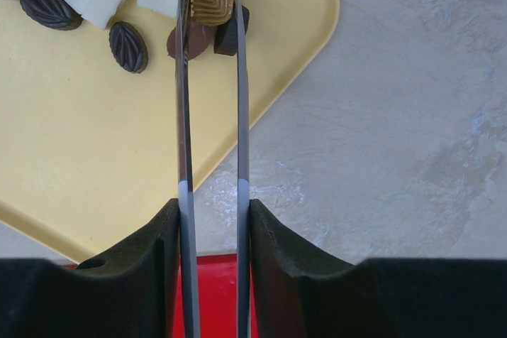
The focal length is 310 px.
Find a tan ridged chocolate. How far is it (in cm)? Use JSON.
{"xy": [215, 15], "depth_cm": 19.3}
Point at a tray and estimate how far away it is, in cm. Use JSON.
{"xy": [44, 128], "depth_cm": 23.9}
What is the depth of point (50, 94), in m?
0.230
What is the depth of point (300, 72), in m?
0.238
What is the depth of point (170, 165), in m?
0.262
